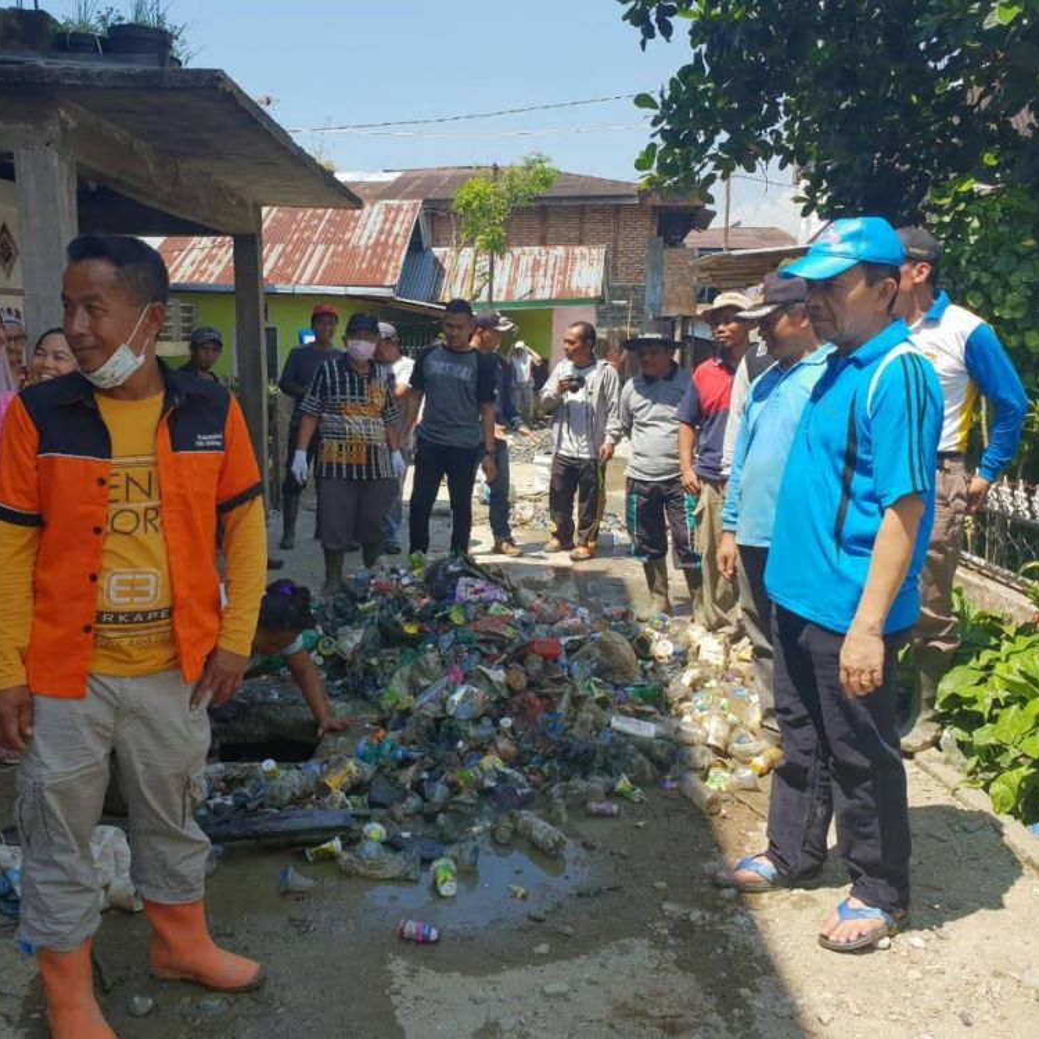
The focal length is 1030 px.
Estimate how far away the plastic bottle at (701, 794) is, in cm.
434.4
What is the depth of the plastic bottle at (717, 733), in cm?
485.2
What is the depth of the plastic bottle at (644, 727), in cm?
483.6
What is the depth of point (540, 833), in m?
3.92
